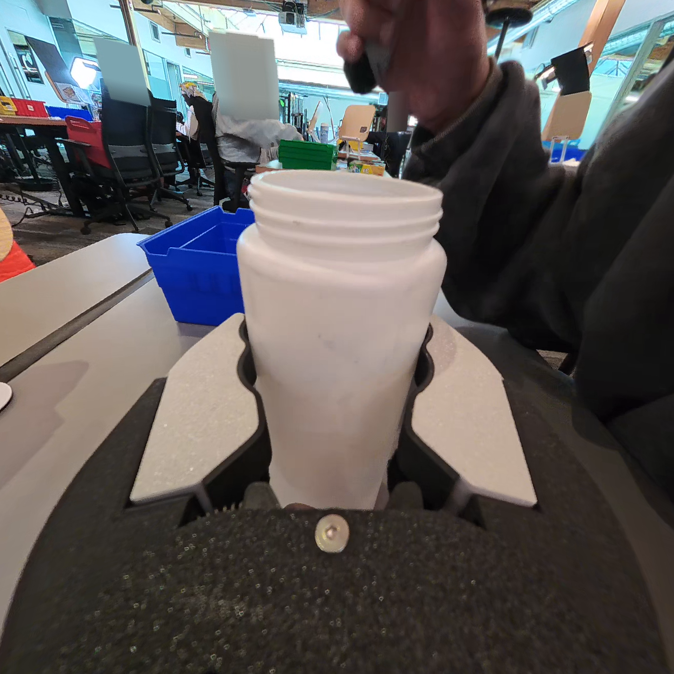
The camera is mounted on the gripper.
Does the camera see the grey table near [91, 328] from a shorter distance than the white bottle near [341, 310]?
no

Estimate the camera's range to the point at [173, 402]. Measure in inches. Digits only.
3.1

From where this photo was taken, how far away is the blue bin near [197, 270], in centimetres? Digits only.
30.8

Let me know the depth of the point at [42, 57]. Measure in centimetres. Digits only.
257.0

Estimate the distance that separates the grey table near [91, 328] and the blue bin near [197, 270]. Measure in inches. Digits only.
6.2

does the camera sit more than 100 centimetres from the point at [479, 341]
no

